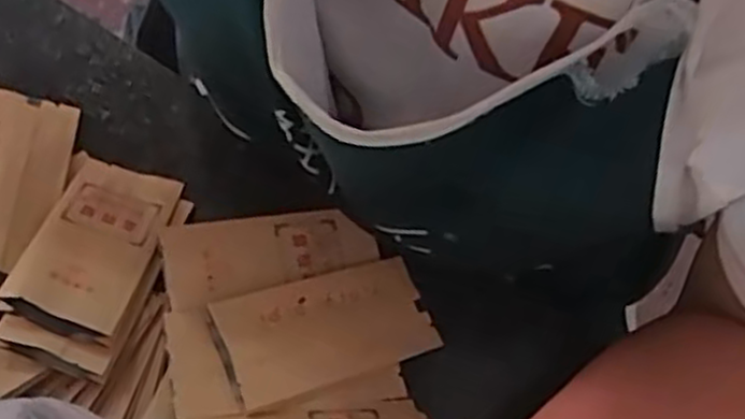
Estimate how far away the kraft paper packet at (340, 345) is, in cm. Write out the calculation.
Edge pixels: (229, 362), (418, 295)
Real size ≈ 9.6 cm
Size in pixels = √((418 − 229)² + (362 − 295)²) = 201 px
Focal length ≈ 800 px
Distance = focal length × real size ÷ size in pixels = 800 × 9.6 ÷ 201 = 38.2 cm
